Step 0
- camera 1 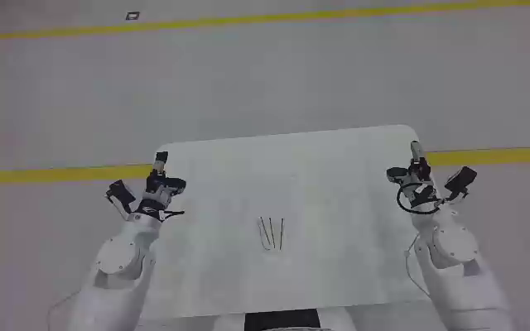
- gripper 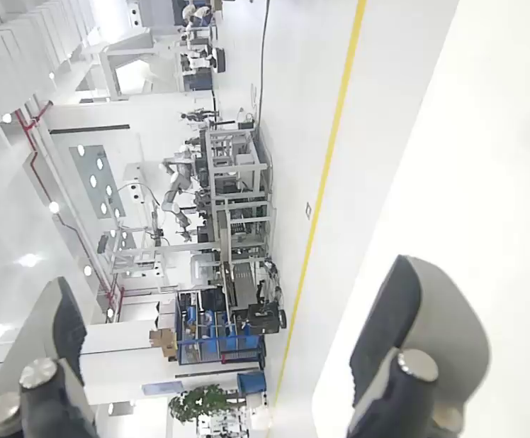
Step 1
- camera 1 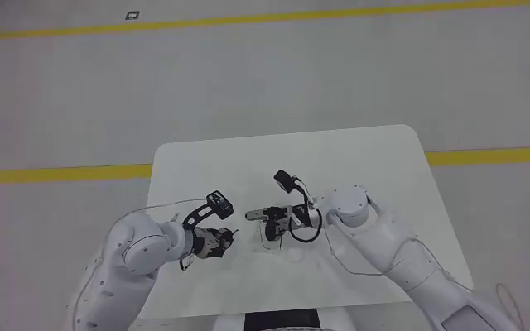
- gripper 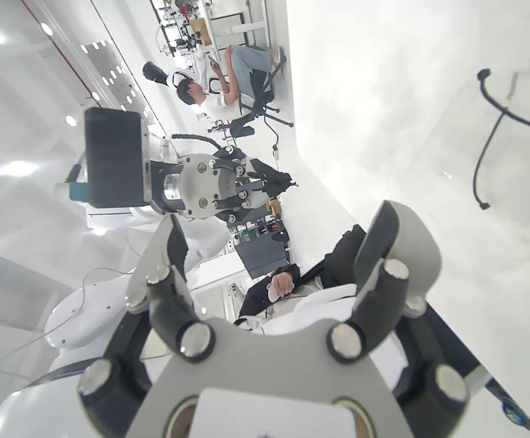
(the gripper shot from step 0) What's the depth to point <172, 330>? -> Somewhere near 5.53 metres.
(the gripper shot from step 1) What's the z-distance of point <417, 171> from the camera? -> Approximately 0.19 metres.
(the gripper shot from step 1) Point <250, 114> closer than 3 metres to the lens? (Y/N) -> Y
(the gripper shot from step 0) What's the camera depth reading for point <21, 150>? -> It's about 4.69 metres away.
